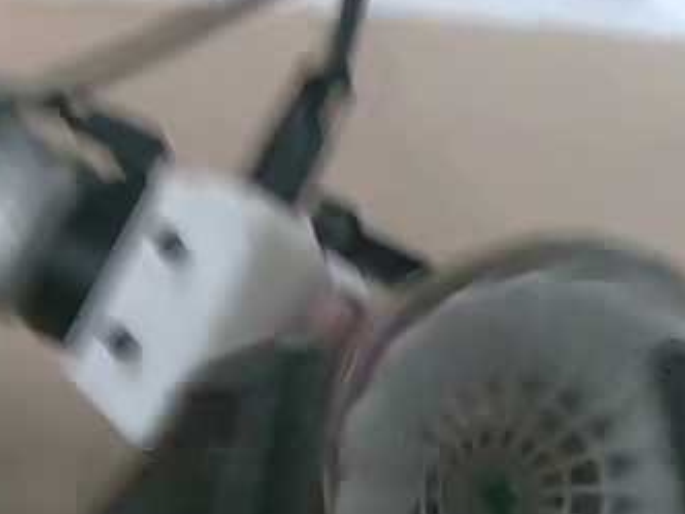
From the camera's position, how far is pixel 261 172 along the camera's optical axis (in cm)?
17.2

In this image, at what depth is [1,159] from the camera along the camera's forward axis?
0.662 ft

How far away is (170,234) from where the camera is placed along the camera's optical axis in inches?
6.49

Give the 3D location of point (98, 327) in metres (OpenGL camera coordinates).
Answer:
(-0.050, -0.015, -0.168)

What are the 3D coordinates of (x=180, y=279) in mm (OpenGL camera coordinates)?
(-31, -5, -160)

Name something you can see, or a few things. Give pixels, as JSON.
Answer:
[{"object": "white shuttlecock", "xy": [518, 508]}]

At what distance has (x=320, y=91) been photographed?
6.97 inches

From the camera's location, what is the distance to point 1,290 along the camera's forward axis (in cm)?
19.7

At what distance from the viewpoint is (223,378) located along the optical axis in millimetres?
82

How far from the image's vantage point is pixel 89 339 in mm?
169

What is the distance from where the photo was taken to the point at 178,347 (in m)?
0.16
